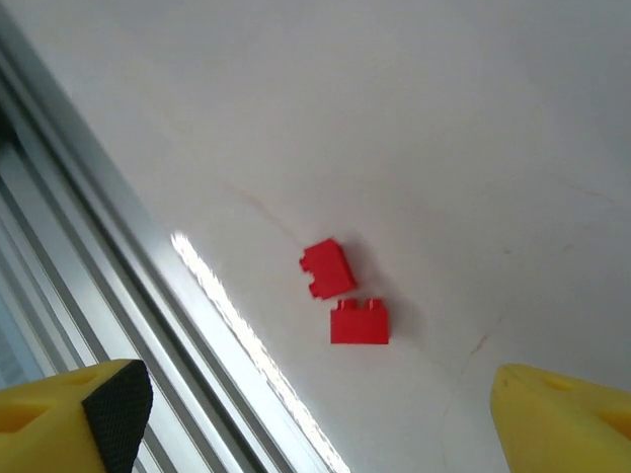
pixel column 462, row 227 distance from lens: 242 millimeters
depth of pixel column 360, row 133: 264 millimeters
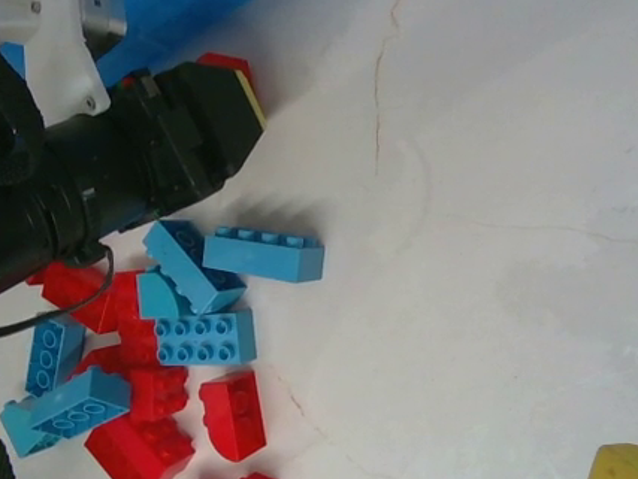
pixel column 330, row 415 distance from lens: 341 millimeters
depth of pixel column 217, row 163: 293 millimeters
